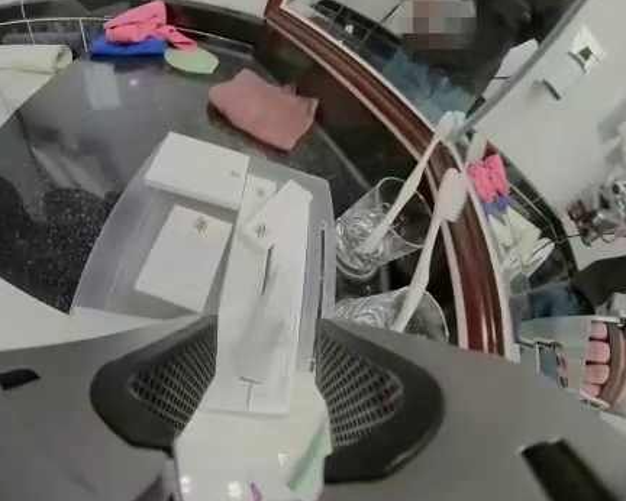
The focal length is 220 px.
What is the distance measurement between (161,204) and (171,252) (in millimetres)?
44

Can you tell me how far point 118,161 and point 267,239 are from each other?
20.5cm

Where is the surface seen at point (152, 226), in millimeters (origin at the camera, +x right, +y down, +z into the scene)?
(-123, -14, 140)

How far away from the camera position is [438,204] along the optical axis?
144mm

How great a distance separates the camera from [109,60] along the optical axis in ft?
0.618

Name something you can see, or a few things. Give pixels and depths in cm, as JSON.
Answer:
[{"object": "long white packet", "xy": [270, 297], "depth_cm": 16.3}, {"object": "tray", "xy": [115, 254], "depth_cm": 12.1}]

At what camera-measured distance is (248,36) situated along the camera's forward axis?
0.958 ft

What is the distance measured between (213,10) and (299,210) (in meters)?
0.436

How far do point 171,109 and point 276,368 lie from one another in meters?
0.340

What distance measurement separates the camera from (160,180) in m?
0.143

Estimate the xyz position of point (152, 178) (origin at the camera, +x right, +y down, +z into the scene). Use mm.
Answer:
(-130, -55, 140)

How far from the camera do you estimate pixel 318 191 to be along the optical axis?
233 mm

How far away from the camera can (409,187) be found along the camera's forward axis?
21.9cm

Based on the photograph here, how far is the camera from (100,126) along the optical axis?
0.552ft

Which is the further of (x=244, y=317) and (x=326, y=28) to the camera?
(x=326, y=28)

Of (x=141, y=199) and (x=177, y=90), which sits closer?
(x=141, y=199)

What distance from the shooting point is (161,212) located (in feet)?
0.476

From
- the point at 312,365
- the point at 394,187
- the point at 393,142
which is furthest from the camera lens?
the point at 393,142
